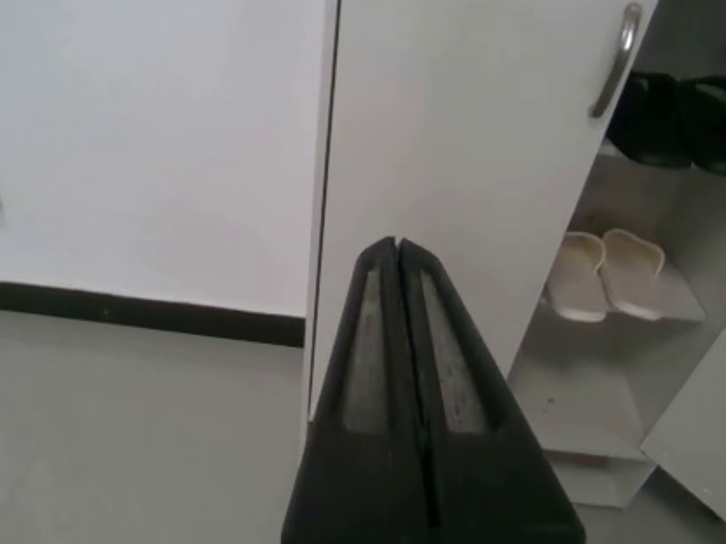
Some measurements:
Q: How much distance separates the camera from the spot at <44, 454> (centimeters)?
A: Approx. 94.8 cm.
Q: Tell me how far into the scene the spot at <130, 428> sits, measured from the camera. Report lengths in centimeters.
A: Approx. 100.2 cm.
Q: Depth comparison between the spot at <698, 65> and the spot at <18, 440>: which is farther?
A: The spot at <18, 440>.
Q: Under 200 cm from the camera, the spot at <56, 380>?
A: Yes.
